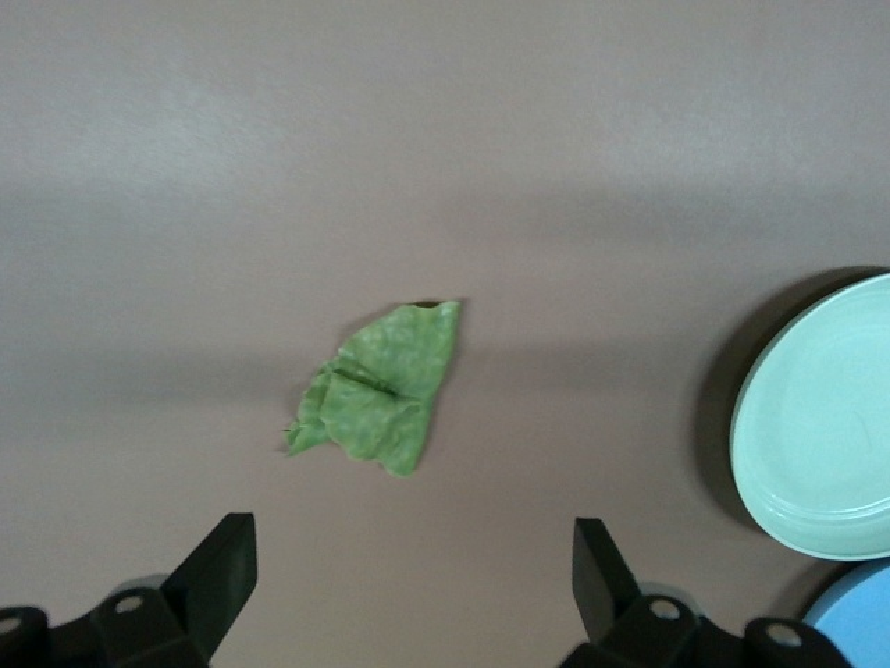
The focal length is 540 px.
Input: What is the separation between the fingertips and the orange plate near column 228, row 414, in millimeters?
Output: This photo doesn't show any orange plate.
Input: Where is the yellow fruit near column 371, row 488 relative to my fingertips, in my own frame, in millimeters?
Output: I can't see the yellow fruit here.
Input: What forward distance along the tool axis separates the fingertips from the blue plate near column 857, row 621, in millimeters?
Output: 217 mm
